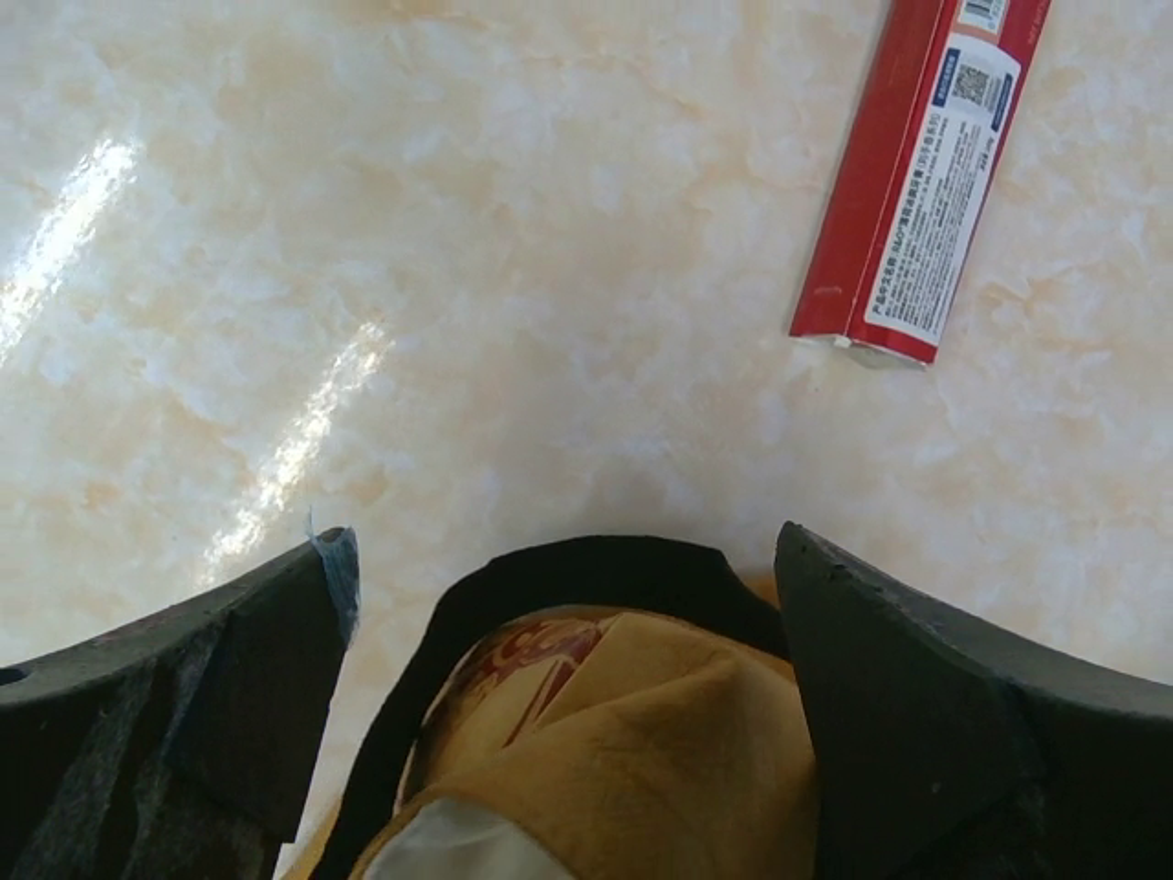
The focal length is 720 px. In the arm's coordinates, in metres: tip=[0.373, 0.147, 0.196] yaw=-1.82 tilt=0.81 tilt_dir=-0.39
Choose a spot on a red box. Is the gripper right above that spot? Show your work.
Red box: at (942, 90)
Going straight down, the gripper lands at: (515, 461)
Error right in the image: about 0.166 m
Error up in the image: about 0.154 m
Image right, in the arm's axes = (cos(yaw), sin(yaw)) = (cos(-1.82), sin(-1.82)) = (-0.247, -0.969)
Image up, in the arm's axes = (-sin(yaw), cos(yaw)) = (0.969, -0.247)
Move = error right * image right + error up * image up = 0.166 * (-0.247, -0.969) + 0.154 * (0.969, -0.247) = (0.108, -0.199) m
New position = tip + move = (0.373, 0.147) + (0.108, -0.199) = (0.481, -0.052) m
Length of the move = sqrt(0.108^2 + (-0.199)^2) = 0.226 m
Lined up (within 0.02 m)? 0.226 >= 0.02, so no
